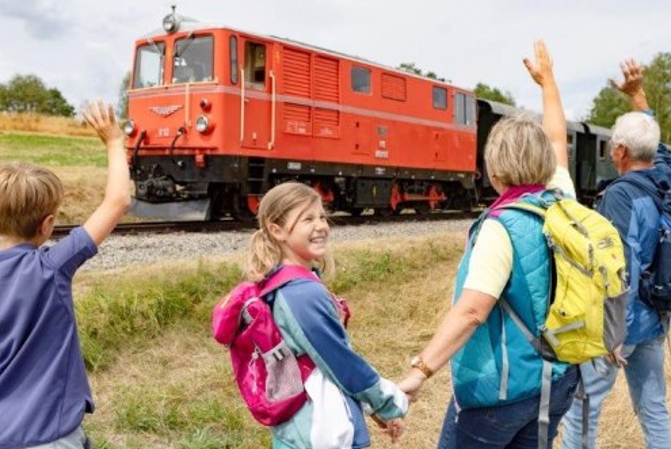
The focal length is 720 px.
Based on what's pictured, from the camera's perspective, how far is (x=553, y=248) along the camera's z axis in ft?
7.61

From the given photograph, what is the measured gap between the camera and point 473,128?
18.8 m

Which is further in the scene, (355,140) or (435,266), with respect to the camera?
(355,140)

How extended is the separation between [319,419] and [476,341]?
587 millimetres

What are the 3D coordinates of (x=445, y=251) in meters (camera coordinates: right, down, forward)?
(1.57, 0.39, 10.49)

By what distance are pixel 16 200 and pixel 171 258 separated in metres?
6.43

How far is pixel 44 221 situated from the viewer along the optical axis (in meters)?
2.26

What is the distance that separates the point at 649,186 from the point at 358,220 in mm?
10964

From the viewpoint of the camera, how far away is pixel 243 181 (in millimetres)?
11760

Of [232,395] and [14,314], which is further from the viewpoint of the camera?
[232,395]

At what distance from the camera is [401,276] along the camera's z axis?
8771mm

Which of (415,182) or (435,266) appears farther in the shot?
(415,182)

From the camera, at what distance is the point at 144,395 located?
446 cm

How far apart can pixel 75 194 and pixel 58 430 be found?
1454cm

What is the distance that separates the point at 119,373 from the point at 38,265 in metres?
3.14

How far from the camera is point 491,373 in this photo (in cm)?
233

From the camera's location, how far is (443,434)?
2.58 meters

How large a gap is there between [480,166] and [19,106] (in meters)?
66.9

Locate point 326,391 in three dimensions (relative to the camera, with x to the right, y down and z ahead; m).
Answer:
(-0.03, 0.51, 2.21)

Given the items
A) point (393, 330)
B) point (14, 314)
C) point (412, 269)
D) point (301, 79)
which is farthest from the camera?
point (301, 79)

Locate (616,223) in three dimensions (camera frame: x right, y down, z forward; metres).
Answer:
(1.18, -0.01, 3.11)

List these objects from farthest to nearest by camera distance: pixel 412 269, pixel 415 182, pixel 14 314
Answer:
1. pixel 415 182
2. pixel 412 269
3. pixel 14 314

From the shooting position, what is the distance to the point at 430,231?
1298 centimetres
